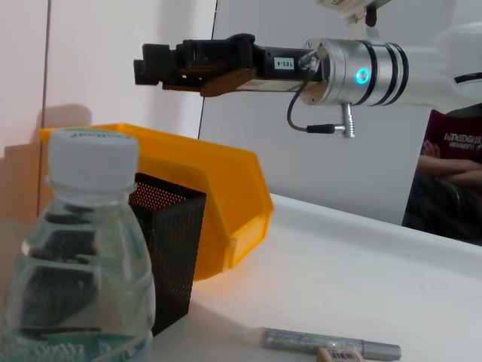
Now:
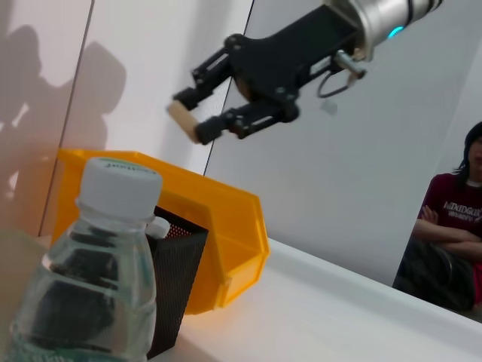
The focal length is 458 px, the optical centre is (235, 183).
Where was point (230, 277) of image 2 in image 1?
[235, 237]
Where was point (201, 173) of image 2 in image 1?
[194, 137]
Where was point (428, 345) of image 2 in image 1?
[444, 278]
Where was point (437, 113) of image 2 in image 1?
[430, 41]
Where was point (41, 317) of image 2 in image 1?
[29, 307]
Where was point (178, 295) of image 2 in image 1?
[183, 263]
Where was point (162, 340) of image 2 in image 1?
[173, 310]
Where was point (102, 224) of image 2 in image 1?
[78, 200]
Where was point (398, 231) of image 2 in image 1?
[402, 169]
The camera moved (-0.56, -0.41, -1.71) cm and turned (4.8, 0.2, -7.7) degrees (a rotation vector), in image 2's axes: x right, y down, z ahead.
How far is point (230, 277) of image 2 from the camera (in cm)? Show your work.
Match in image 1: (235, 237)
Lens distortion: small
Corrected for the turn = (235, 237) rotated by (-4.8, -0.2, 7.7) degrees = (223, 276)
Shift in x = 223 - 230 = -7 px, too small to triangulate
Depth ≈ 43.5 cm
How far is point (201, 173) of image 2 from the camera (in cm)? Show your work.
Match in image 1: (194, 137)
Lens distortion: small
Corrected for the turn = (194, 137) rotated by (-4.8, -0.2, 7.7) degrees = (197, 170)
Shift in x = 197 - 201 = -4 px, too small to triangulate
Depth ≈ 88.8 cm
